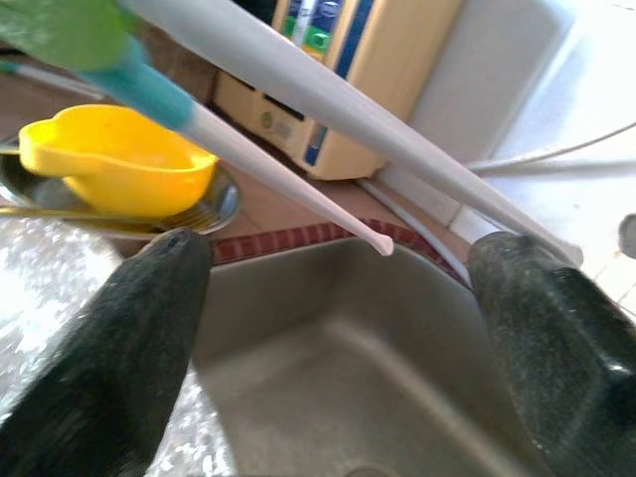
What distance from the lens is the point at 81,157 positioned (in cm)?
23.5

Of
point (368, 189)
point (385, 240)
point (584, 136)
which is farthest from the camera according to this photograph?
point (368, 189)

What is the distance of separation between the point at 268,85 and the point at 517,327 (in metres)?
0.065

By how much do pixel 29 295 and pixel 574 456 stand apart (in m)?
0.197

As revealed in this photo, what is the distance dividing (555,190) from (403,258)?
17.6 centimetres

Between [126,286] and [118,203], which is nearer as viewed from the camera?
[126,286]

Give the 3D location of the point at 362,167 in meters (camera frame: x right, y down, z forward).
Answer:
(0.056, -0.076, 0.477)

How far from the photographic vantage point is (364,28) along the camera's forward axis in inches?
14.52

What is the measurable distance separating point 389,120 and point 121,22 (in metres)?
0.050

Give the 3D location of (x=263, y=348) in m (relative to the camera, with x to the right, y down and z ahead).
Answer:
(-0.055, 0.123, 0.419)

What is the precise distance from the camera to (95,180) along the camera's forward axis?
245mm

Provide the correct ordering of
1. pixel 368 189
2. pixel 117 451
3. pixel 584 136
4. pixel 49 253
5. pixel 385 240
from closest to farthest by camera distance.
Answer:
1. pixel 117 451
2. pixel 49 253
3. pixel 385 240
4. pixel 584 136
5. pixel 368 189

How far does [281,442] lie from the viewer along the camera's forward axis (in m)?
0.372

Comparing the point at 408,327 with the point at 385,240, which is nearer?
the point at 385,240

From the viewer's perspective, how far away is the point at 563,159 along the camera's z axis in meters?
0.414

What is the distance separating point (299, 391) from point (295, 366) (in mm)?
28

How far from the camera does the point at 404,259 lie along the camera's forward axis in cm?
44.0

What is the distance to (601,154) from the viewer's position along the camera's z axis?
1.289 feet

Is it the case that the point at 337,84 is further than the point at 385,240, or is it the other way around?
the point at 385,240

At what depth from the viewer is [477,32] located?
0.460m

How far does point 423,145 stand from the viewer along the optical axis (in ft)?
0.276

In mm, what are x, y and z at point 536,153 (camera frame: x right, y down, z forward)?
(240, -84, 430)

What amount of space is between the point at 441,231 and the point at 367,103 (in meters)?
0.446
